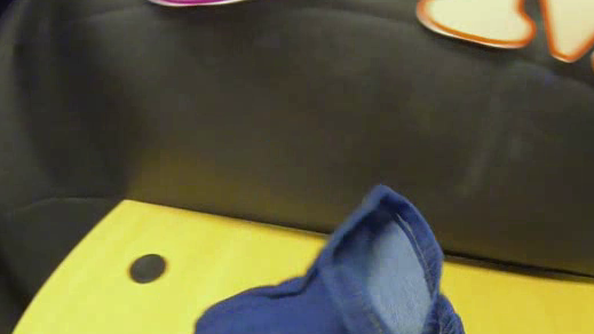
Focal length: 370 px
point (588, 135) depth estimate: 32.4 centimeters
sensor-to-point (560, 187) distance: 35.6 centimeters
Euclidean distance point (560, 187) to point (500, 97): 15.3 centimeters
